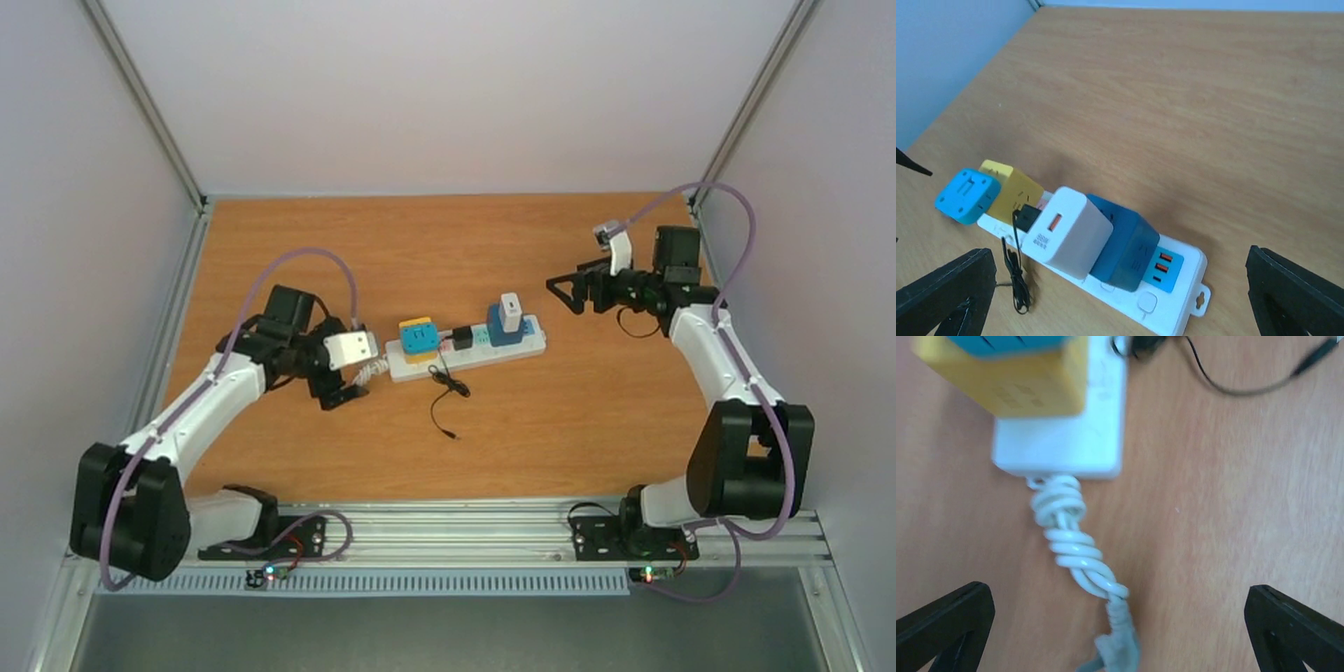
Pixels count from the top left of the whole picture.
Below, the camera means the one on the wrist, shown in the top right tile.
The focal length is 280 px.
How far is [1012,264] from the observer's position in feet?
1.07

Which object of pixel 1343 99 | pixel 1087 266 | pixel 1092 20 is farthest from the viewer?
pixel 1092 20

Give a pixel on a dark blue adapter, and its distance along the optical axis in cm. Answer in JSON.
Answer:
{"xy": [1123, 245], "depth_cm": 20.8}

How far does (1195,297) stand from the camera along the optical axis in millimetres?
238

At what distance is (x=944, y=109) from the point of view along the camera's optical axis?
2.230 ft

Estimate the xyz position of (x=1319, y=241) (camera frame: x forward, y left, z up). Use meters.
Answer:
(0.233, -0.173, -0.065)

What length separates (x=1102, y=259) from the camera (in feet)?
0.69

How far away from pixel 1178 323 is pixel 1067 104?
37.8 cm

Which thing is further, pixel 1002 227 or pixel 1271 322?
pixel 1002 227

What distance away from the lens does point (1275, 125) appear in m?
0.30

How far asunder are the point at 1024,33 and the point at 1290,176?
0.71 metres

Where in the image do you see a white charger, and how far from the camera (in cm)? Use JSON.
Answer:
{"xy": [1071, 231], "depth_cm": 17.7}

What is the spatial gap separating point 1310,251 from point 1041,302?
27.6 centimetres

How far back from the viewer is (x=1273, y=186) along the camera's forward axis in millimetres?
271

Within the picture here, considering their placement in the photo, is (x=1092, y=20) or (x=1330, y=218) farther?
(x=1092, y=20)

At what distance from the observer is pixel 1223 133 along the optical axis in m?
0.32

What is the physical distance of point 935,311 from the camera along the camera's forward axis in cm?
6.6

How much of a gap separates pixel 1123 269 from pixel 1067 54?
485 millimetres

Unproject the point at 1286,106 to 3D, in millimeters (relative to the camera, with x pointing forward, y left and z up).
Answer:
(309, -190, 67)
